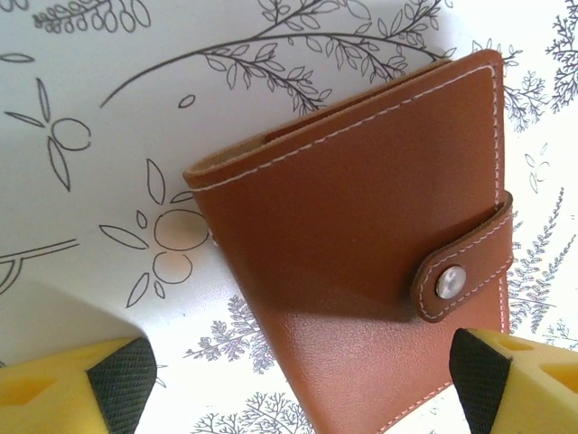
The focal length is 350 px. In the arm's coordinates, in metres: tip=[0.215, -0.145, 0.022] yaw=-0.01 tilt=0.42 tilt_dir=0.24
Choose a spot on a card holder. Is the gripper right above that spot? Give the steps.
Card holder: pixel (361, 226)
Spot straight below the gripper: (298, 346)
Error right in the image ~ 0.013 m
Error up in the image ~ 0.035 m
Image right, in the arm's axes = (cos(yaw), sin(yaw)) = (cos(-0.01), sin(-0.01)) = (1.000, -0.010)
Image up, in the arm's axes = (-sin(yaw), cos(yaw)) = (0.010, 1.000)
Move = error right * image right + error up * image up = 0.013 * (1.000, -0.010) + 0.035 * (0.010, 1.000) = (0.013, 0.035) m
New position = tip + move = (0.215, -0.145) + (0.013, 0.035) = (0.228, -0.110) m
Length of the move = sqrt(0.013**2 + 0.035**2) = 0.037 m
Lined up (within 0.02 m)? 0.037 >= 0.02, so no
